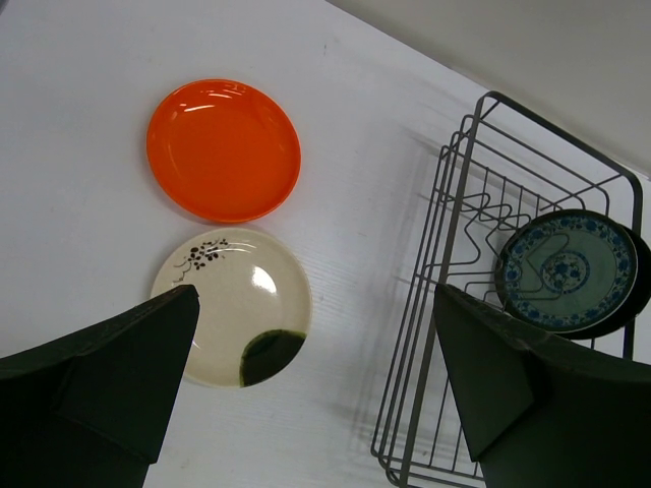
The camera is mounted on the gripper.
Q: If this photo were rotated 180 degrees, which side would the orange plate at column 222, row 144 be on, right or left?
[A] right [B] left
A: A
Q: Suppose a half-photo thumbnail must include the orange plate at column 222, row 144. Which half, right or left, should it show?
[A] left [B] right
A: A
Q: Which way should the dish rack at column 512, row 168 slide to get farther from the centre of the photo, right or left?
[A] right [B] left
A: A
